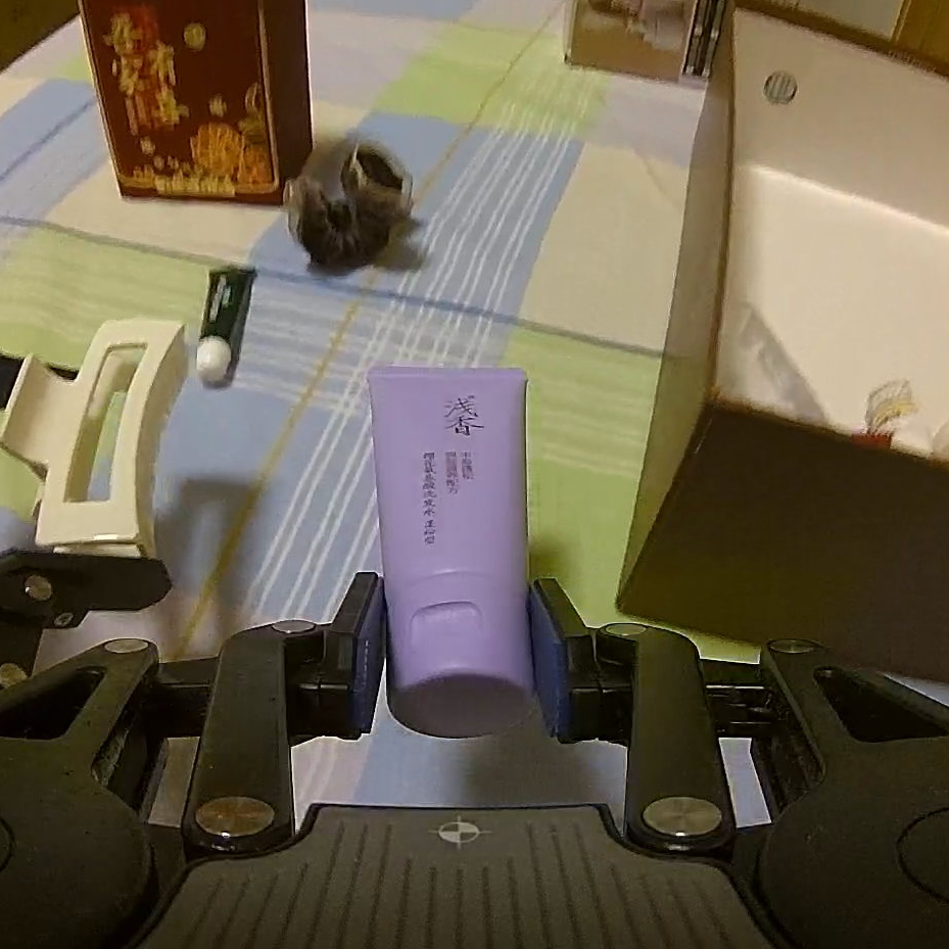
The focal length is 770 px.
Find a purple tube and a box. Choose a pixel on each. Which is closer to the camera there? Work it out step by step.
Purple tube: at (451, 456), depth ~ 15.0 cm
Box: at (905, 221), depth ~ 44.1 cm
Compare the depths: 15.0 < 44.1
Closer: purple tube
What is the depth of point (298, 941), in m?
0.044
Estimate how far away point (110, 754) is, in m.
0.065
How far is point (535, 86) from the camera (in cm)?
52.0
